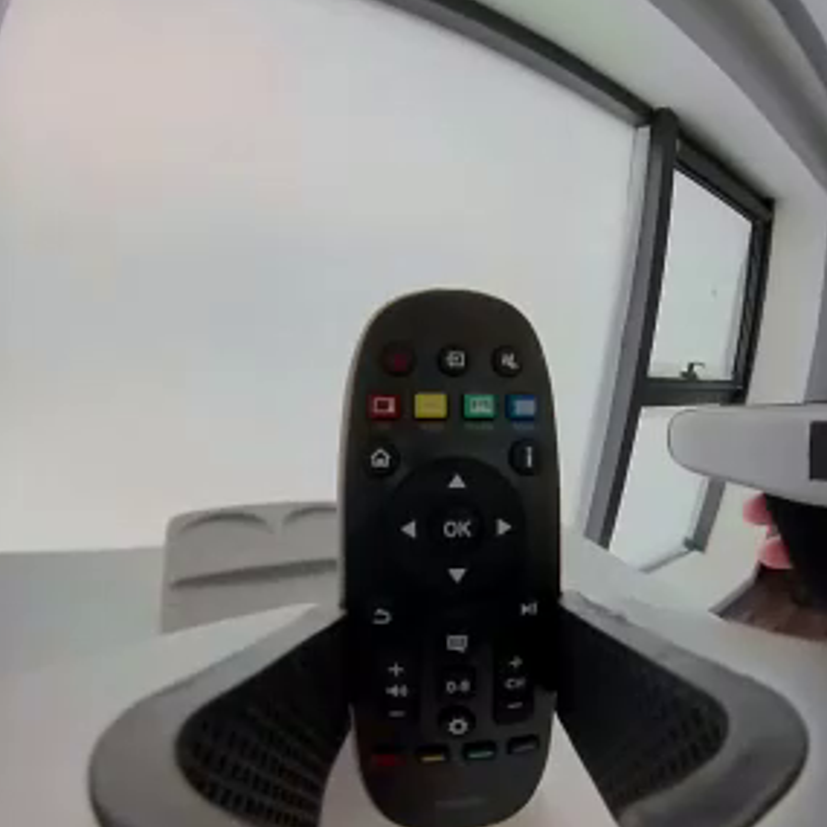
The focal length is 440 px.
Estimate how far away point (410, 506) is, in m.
0.086
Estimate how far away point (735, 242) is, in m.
1.525
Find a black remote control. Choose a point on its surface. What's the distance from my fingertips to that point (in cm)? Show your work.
Where the fingertips would meet: at (473, 594), depth: about 11.0 cm
Black remote control: at (451, 422), depth: about 8.9 cm
Ahead = object depth - fingertip depth = 8.9 - 11.0 = -2.1 cm
Right of the fingertips: about -0.6 cm
Down from the fingertips: about -4.7 cm
Distance = sqrt(ahead^2 + right^2 + down^2) = sqrt((-2.1)^2 + (-0.6)^2 + (-4.7)^2) = 5.2 cm
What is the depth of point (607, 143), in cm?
112.8
